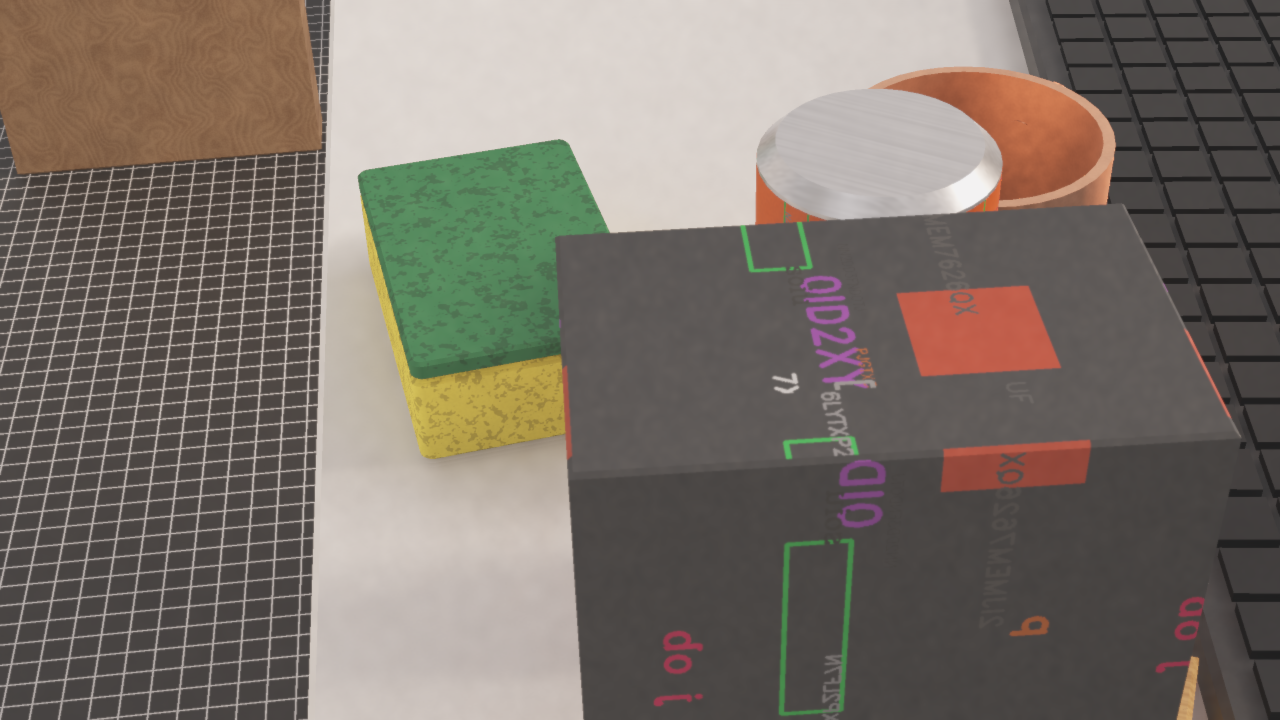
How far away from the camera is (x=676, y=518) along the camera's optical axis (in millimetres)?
274

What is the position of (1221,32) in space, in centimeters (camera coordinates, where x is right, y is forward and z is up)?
(21.3, 67.6, 12.0)

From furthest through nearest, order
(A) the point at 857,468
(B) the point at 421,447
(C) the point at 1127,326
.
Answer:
(B) the point at 421,447, (C) the point at 1127,326, (A) the point at 857,468

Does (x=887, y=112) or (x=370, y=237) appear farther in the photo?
(x=370, y=237)

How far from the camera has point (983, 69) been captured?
0.511 metres

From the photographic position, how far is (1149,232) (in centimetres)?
57.4

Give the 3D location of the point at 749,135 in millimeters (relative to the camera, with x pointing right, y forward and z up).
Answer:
(39, 659, 80)

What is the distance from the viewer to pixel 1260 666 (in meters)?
0.431

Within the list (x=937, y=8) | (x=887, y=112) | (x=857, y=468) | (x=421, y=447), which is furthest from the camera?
(x=937, y=8)

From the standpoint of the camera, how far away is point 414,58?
710mm

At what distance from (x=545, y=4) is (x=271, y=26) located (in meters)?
1.199

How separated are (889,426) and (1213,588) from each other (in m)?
0.214

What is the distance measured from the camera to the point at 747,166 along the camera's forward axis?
0.643 metres

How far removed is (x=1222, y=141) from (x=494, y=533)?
11.34 inches

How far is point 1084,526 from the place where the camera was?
281 millimetres

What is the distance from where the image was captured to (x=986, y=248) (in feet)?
1.020

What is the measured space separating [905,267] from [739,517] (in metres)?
0.058

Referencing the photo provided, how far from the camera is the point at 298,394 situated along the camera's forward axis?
5.398ft

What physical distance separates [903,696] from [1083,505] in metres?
0.047

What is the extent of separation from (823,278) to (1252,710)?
188mm

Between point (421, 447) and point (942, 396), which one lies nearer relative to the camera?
point (942, 396)

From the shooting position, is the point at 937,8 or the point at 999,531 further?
the point at 937,8

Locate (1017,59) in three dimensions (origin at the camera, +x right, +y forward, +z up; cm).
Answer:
(14.3, 69.8, 11.4)
